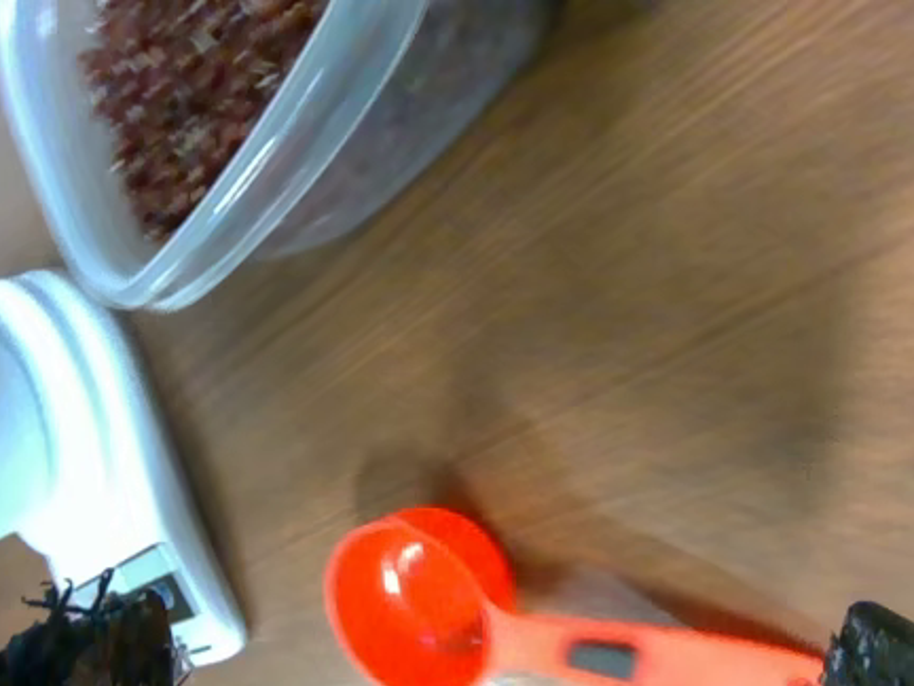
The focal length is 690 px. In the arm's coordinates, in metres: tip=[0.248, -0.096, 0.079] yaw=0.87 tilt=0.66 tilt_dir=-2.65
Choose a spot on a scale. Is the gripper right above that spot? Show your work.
Scale: pixel (11, 426)
Going straight down, the gripper lands at: (732, 464)
Gap right in the picture ≈ -0.306 m
Gap up in the picture ≈ -0.030 m (measured in the arm's xy plane; from this camera angle, the point appears above the landing spot)
Picture right, in the arm's axes = (cos(yaw), sin(yaw)) = (cos(0.87), sin(0.87)) = (0.645, 0.764)
Picture up, in the arm's axes = (-sin(yaw), cos(yaw)) = (-0.764, 0.645)
Move = gap right × picture right + gap up × picture up = -0.306 × (0.645, 0.764) + (-0.030) × (-0.764, 0.645) = (-0.174, -0.253) m
Goal = tip + move = (0.248, -0.096) + (-0.174, -0.253) = (0.074, -0.349) m
Length of the move = √((-0.174)² + (-0.253)²) = 0.307 m
Lined up (within 0.02 m)? 0.307 ≥ 0.02, so no
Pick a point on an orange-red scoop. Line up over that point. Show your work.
Orange-red scoop: pixel (428, 627)
Going straight down, the gripper lands at: (732, 464)
Gap right in the picture ≈ -0.093 m
Gap up in the picture ≈ -0.073 m
Picture right, in the arm's axes = (cos(yaw), sin(yaw)) = (cos(0.87), sin(0.87)) = (0.645, 0.764)
Picture up, in the arm's axes = (-sin(yaw), cos(yaw)) = (-0.764, 0.645)
Move = gap right × picture right + gap up × picture up = -0.093 × (0.645, 0.764) + (-0.073) × (-0.764, 0.645) = (-0.004, -0.118) m
Goal = tip + move = (0.248, -0.096) + (-0.004, -0.118) = (0.244, -0.214) m
Length of the move = √((-0.004)² + (-0.118)²) = 0.118 m
Lined up to begin with (within 0.02 m)? 0.118 ≥ 0.02, so no
